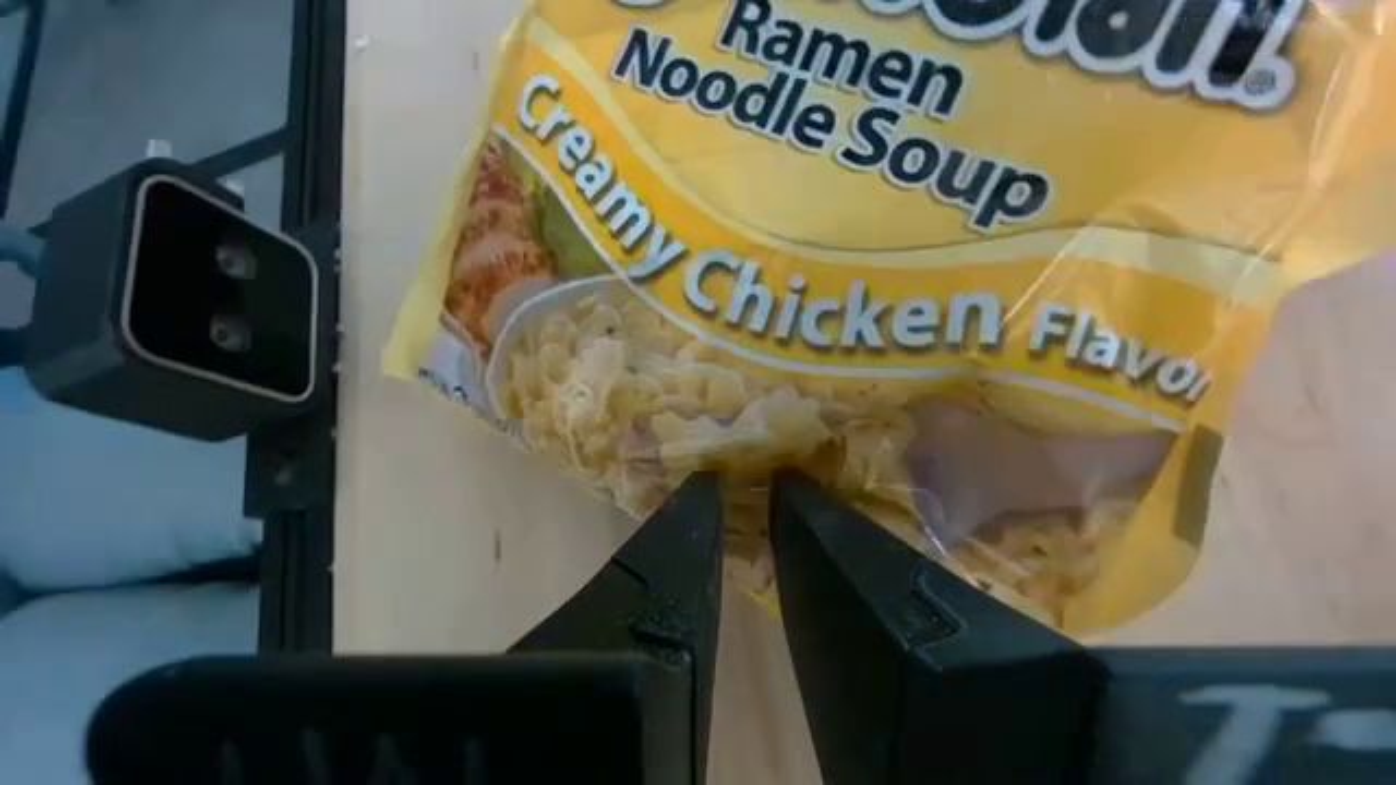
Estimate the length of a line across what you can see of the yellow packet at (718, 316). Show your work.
Real span ≈ 12.4 cm
Edges: (402, 316), (1268, 316)
Span in pixels = 1268 − 402 = 866 px
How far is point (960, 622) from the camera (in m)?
0.06
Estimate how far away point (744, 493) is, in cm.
10.6
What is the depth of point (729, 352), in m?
0.10
